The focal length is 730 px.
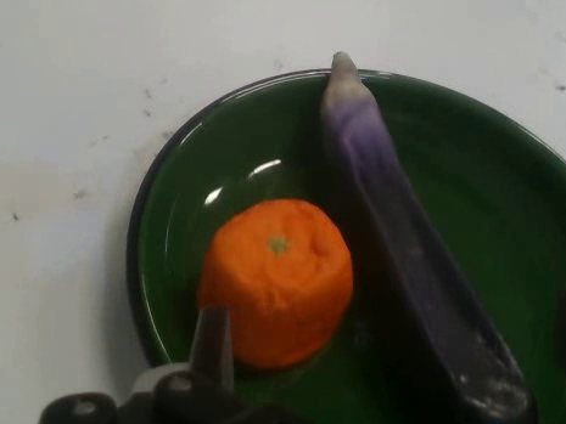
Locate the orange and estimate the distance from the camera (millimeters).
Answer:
(278, 282), 279 millimeters

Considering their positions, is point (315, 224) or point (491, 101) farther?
point (491, 101)

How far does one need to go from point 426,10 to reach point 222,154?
19.8cm

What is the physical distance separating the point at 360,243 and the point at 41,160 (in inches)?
6.17

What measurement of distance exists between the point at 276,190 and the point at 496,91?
16.1 centimetres

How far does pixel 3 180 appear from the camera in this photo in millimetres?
340

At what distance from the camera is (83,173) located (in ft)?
1.151

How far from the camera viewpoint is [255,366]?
0.302m

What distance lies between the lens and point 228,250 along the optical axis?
285 millimetres

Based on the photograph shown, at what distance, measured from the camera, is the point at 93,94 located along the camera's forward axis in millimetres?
380

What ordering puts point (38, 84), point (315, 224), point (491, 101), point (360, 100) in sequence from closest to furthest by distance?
point (315, 224)
point (360, 100)
point (38, 84)
point (491, 101)

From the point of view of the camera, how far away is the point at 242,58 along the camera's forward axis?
416 millimetres

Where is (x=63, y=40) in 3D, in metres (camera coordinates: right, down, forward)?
(-0.120, -0.094, 0.399)

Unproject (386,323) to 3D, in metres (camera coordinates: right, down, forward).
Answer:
(0.043, 0.047, 0.312)

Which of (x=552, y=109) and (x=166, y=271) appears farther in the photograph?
(x=552, y=109)

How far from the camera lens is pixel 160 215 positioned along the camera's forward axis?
12.41 inches

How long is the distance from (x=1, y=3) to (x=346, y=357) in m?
0.272

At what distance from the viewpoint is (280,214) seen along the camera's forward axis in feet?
0.973
